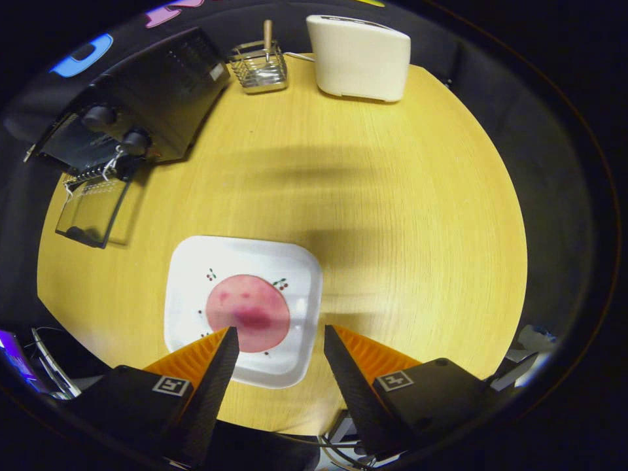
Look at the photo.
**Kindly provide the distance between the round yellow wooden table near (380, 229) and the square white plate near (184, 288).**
0.214m

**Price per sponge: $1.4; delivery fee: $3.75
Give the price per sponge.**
$1.4

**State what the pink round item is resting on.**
The pink round item is on a white square plate.

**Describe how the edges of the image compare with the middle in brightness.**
Dark edges, bright middle

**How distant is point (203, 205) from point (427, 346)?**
0.295m

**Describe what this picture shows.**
A robot gripper with black and orange fingers is above a light wooden table holding a white plate with a pink round item, a black toaster oven with its door open, a small wire basket and a white appliance.

